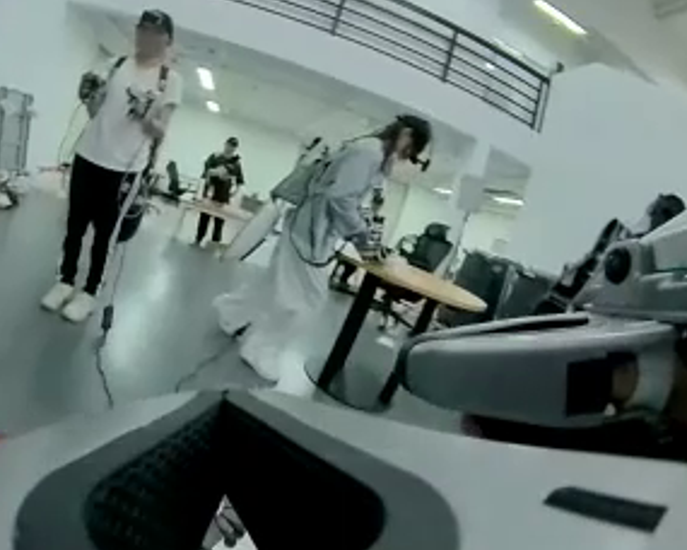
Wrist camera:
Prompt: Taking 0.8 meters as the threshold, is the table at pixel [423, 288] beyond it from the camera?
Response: yep

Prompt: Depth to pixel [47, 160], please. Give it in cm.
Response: 352.7 centimeters

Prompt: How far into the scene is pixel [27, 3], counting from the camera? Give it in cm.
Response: 197.0 centimeters

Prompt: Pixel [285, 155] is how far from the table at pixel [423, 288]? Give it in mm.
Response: 6809 millimeters

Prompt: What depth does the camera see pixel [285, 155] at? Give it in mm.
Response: 7785 millimeters

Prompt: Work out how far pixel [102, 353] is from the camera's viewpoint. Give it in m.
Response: 1.351 meters

